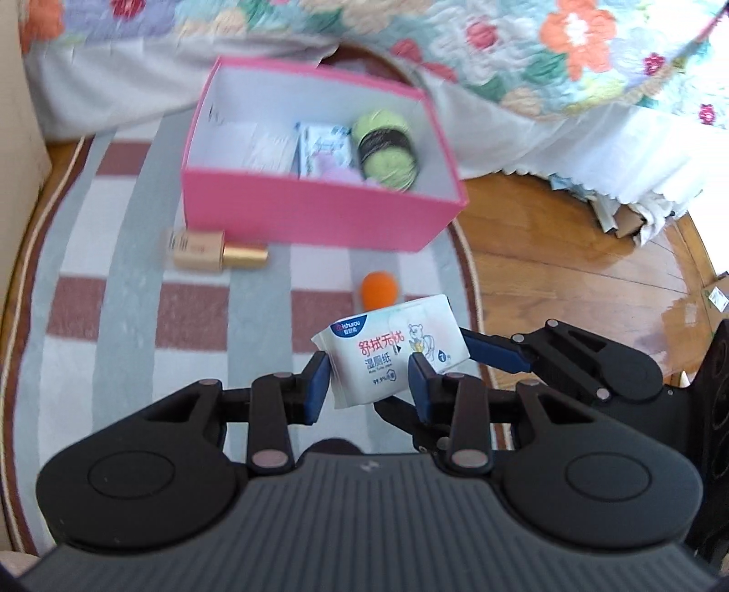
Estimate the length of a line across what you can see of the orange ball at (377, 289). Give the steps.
Actual span ≈ 4.5 cm
Edge pixels: (358, 294), (399, 284)
Span in the image = √((399 − 358)² + (294 − 284)²) = 42 px
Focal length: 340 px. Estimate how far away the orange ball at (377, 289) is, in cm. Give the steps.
Depth = focal length × actual span / span in the image = 340 × 4.5 / 42 = 36.4 cm
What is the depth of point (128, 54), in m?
0.279
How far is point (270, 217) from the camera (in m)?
0.321
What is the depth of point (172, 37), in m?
0.304
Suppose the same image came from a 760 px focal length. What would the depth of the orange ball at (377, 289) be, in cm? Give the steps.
Depth = focal length × actual span / span in the image = 760 × 4.5 / 42 = 81.4 cm
